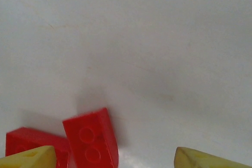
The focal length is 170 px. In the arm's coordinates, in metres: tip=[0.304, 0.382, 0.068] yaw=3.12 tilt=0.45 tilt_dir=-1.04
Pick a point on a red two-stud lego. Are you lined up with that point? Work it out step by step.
Red two-stud lego: pixel (91, 142)
Going straight down, the gripper lands at: (130, 129)
Error right in the picture ≈ -0.026 m
Error up in the picture ≈ -0.007 m
Picture right, in the arm's axes = (cos(yaw), sin(yaw)) = (cos(3.12), sin(3.12)) = (-1.000, 0.022)
Picture up, in the arm's axes = (-sin(yaw), cos(yaw)) = (-0.022, -1.000)
Move = error right × picture right + error up × picture up = -0.026 × (-1.000, 0.022) + (-0.007) × (-0.022, -1.000) = (0.026, 0.006) m
Goal = tip + move = (0.304, 0.382) + (0.026, 0.006) = (0.330, 0.388) m
Distance to move = √(0.026² + 0.006²) = 0.027 m
Lined up (within 0.02 m)? 0.027 ≥ 0.02, so no
